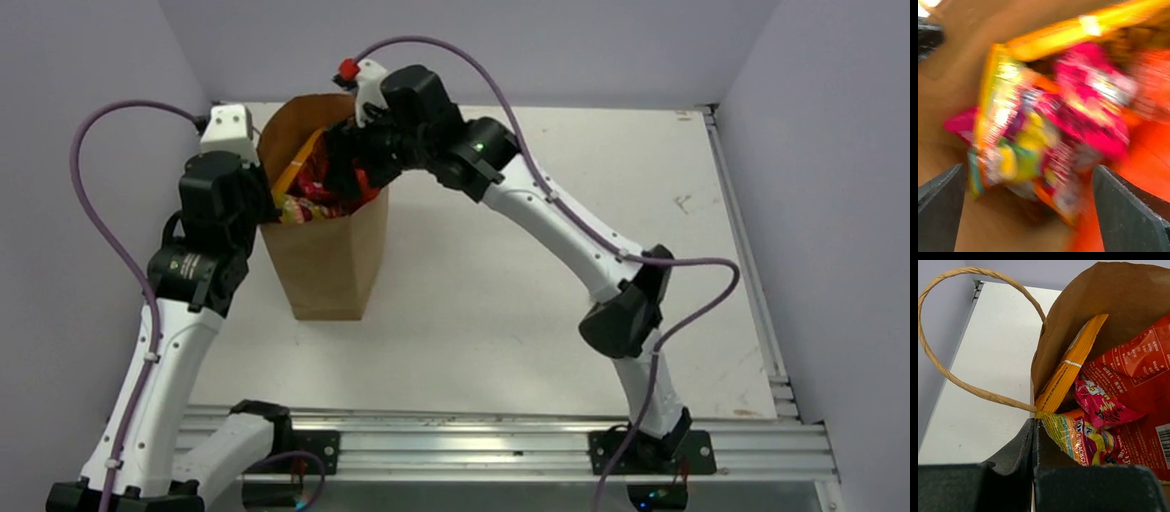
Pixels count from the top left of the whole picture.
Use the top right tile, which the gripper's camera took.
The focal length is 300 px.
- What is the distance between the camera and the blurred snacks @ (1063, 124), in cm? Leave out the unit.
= 24.8
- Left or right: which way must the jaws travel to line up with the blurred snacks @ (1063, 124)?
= right
